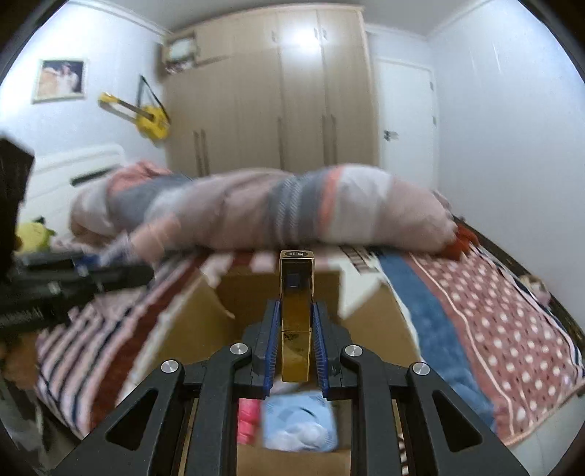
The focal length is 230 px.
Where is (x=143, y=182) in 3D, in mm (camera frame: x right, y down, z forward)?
(-616, -278, 753)

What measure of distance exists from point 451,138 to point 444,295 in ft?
8.372

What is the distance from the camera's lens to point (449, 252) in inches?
20.54

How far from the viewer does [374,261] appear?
574mm

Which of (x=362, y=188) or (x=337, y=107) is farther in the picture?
(x=337, y=107)

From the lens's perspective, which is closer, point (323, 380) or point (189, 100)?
point (323, 380)

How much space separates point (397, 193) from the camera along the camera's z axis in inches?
21.47

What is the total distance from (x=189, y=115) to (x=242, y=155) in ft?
2.507

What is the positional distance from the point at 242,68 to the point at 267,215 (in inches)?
77.41

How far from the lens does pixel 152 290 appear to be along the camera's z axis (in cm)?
53.2

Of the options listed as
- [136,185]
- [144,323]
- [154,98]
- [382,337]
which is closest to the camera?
[382,337]

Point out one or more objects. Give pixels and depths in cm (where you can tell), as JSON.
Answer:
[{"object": "gold rectangular case", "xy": [295, 314], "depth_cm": 11.9}, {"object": "dotted blanket", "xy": [493, 329]}, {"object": "open cardboard box", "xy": [190, 329], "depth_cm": 18.2}]

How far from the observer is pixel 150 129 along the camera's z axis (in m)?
1.615

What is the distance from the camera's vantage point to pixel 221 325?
0.769ft

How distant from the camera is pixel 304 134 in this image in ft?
6.218

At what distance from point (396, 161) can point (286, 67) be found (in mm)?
1665

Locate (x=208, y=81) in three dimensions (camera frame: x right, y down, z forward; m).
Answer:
(-0.830, -1.672, 1.674)

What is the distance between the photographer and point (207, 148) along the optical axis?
78.49 inches
